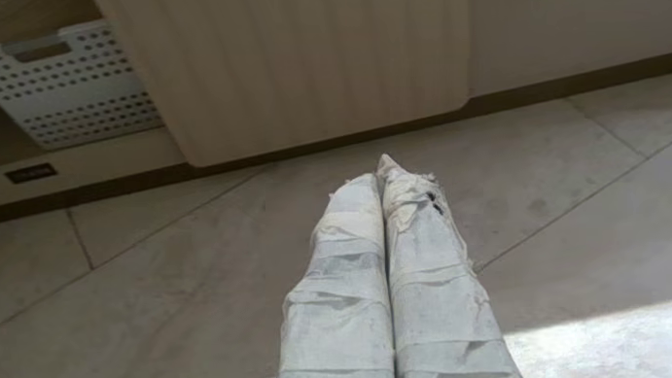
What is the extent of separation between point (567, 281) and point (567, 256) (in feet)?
0.119

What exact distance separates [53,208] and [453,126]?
2.107 feet

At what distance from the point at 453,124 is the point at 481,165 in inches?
3.52

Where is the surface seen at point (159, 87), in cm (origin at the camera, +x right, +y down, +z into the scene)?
(-22.5, -12.8, 80.1)

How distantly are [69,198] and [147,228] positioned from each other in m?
0.148

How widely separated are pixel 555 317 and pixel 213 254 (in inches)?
18.38

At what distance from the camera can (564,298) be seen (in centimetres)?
75.5

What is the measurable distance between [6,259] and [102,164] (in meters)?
0.220

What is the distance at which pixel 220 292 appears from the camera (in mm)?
851

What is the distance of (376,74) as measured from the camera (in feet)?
2.727

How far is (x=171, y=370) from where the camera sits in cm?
79.3

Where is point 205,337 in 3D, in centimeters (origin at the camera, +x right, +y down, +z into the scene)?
(-17.2, 19.5, 81.3)

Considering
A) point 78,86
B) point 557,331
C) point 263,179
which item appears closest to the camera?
point 557,331

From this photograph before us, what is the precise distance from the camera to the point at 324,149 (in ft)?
3.183

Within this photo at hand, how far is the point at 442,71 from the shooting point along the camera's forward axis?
2.762ft

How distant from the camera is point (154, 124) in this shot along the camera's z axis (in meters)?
0.955

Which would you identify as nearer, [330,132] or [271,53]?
[271,53]

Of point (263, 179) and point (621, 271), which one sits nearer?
point (621, 271)

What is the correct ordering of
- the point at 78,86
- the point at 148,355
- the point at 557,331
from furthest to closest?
1. the point at 78,86
2. the point at 148,355
3. the point at 557,331

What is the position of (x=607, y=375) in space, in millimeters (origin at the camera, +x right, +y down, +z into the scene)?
(304, 209, 692)

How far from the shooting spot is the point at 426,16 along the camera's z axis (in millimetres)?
767

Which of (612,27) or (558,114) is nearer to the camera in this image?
(612,27)

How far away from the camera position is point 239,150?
91.2cm
